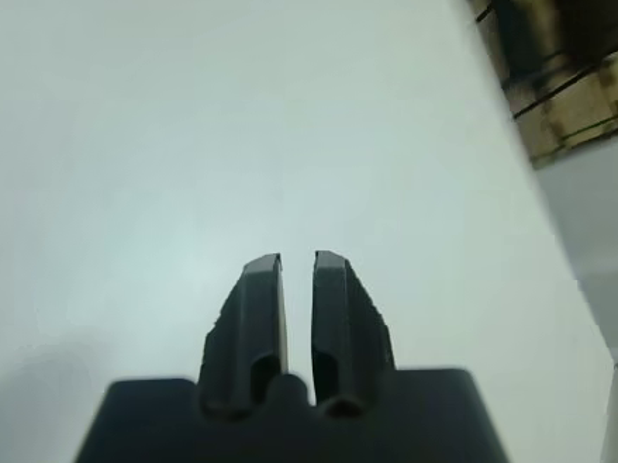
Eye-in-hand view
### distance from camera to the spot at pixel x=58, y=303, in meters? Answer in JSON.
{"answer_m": 0.158}

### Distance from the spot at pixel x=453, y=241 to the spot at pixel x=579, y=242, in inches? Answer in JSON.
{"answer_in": 96.3}

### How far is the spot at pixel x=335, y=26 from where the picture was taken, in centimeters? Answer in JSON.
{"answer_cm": 33.9}

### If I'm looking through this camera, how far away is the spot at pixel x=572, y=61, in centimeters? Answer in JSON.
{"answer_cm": 196.6}

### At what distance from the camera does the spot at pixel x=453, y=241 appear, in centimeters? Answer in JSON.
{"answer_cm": 37.9}

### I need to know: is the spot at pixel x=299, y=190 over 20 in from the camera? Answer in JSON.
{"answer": false}

